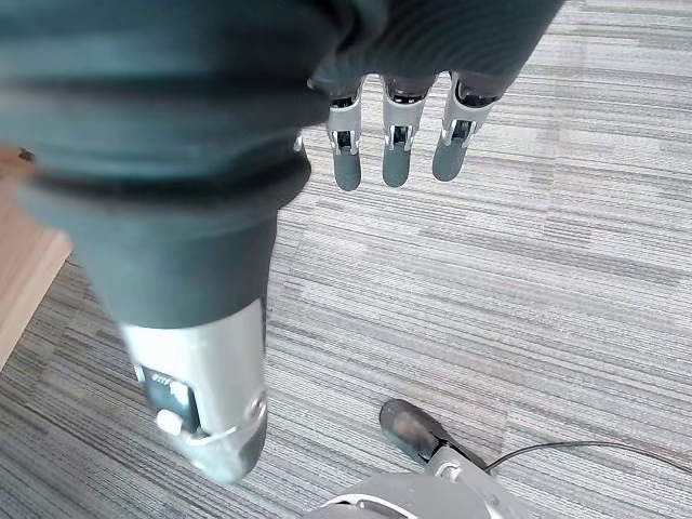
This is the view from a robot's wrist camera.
Tell me how far into the scene the surface at (535, 155) sits, measured from the camera.
=> 625 mm
does the surface at (500, 253) exceed 800 mm in distance from the camera
Return a boolean.
=> false
How far does the camera sit from the surface at (668, 226)?
=> 537 mm
How much farther into the scene does the surface at (536, 354) lie than the surface at (476, 57)?
=> 441 mm
